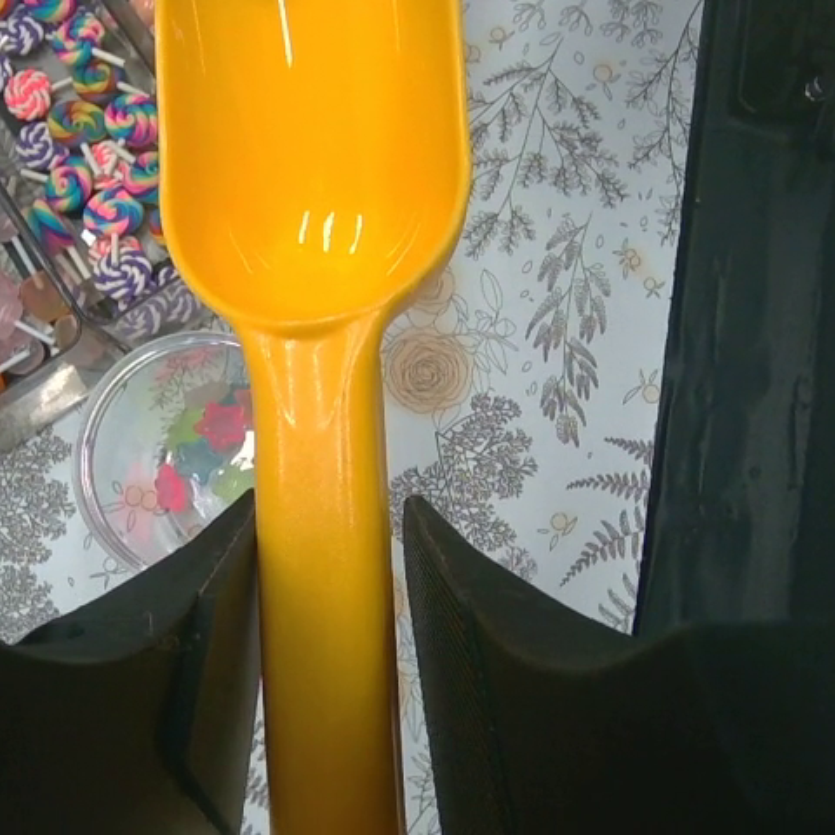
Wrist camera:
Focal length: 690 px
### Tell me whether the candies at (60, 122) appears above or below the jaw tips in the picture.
above

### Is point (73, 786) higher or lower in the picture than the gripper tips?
lower

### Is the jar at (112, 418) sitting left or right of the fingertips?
left

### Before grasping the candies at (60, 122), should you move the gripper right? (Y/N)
N

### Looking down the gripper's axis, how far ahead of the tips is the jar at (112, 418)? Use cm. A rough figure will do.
12

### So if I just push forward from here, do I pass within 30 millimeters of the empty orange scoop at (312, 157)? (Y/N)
N

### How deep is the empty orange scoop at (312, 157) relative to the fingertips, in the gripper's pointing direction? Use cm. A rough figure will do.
6

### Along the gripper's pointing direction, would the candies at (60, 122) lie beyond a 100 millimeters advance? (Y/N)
Y

